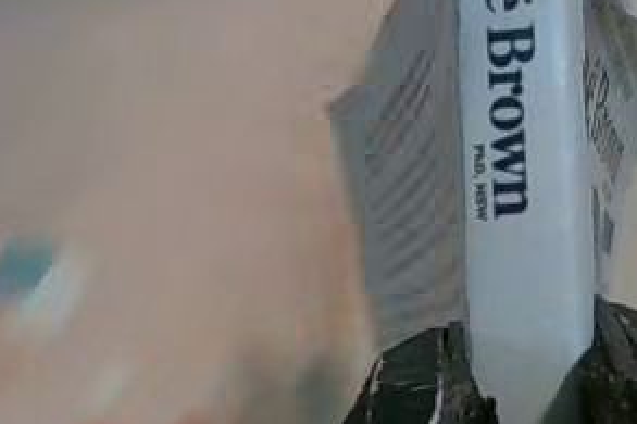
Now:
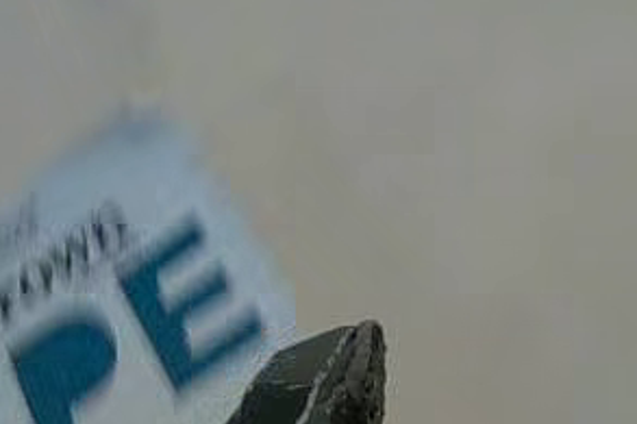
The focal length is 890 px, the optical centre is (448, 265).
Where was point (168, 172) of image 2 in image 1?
out of view
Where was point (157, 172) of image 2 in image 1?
out of view
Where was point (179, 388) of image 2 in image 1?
out of view
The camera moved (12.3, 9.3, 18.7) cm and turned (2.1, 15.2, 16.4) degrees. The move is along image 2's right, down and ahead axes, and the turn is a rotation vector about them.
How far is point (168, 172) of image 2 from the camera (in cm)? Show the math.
In image 1: out of view, so can't triangulate
Depth: about 21.3 cm
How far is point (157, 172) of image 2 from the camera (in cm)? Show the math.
In image 1: out of view, so can't triangulate
Depth: about 21.3 cm
